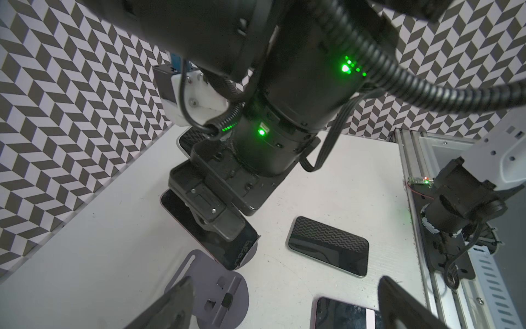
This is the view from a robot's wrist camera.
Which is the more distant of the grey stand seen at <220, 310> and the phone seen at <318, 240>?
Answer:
That's the phone.
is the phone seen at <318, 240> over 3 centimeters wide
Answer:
yes
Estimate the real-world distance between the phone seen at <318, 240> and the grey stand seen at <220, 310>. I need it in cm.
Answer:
About 19.3 centimeters, straight-line.
